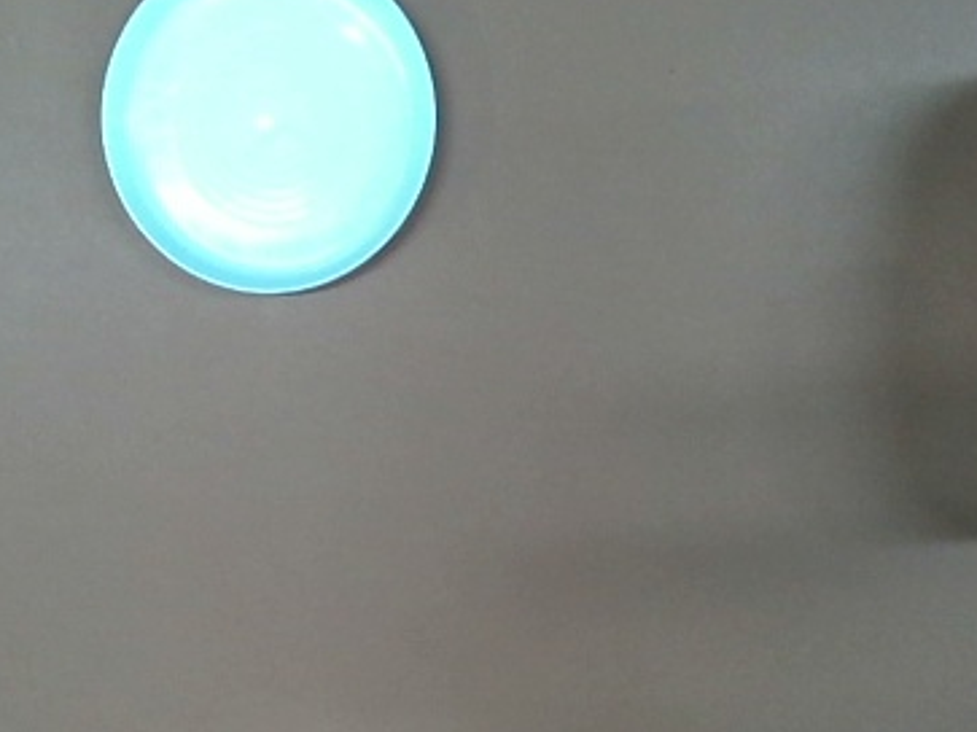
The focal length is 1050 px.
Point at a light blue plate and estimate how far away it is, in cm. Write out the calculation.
Location: (267, 87)
Edges: (103, 117), (434, 117)
Size in pixels = 434 - 103 = 331 px
Actual size ≈ 18.4 cm
Depth = focal length × actual size / size in pixels = 1050 × 18.4 / 331 = 58.4 cm
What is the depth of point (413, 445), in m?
0.616
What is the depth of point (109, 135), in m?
0.577
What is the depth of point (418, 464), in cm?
61.8
